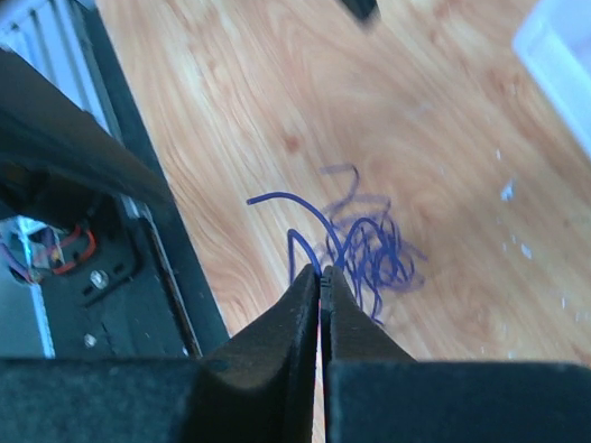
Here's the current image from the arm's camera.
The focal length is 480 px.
**How far is the spot at pixel (127,300) from where the picture was taken?**
42.3 cm

**What's the depth to the spot at pixel (120,186)?**
15.0 cm

**What is the depth value of the spot at pixel (311,303)?**
10.9 cm

**I need to know if the spot at pixel (20,420) is closer than 5.1 cm to the camera. Yes or no?**
yes

**How far off is the spot at pixel (205,310) from whoever took this picture?**
39.6 cm

**Find the real distance, not the image one, between the spot at pixel (205,310) and the spot at pixel (311,303).**
30.1 cm

**At what distance from the camera does the spot at pixel (545,278) appear?**
28.5 cm

**Depth reading at the spot at pixel (550,110)?**
31.3 cm

